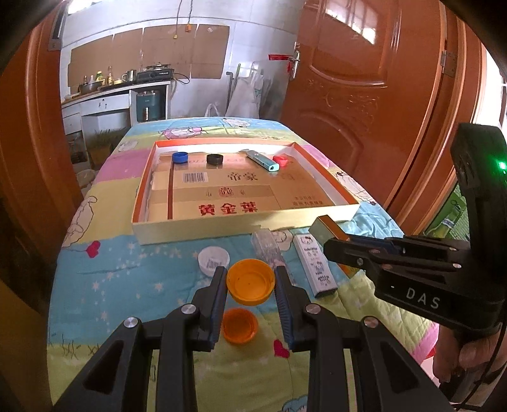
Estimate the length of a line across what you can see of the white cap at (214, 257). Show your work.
True span ~ 3.2 cm
Endpoints: (199, 268), (226, 250)
Apparent span = sqrt((226 - 199)**2 + (268 - 250)**2) = 32 px
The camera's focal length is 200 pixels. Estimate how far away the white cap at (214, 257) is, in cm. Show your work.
Distance = focal length * true span / apparent span = 200 * 3.2 / 32 = 20.0 cm
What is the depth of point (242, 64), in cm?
162.5
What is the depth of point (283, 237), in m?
0.231
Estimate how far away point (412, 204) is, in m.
0.482
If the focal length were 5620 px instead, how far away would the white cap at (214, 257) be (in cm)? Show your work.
Distance = focal length * true span / apparent span = 5620 * 3.2 / 32 = 562.0 cm
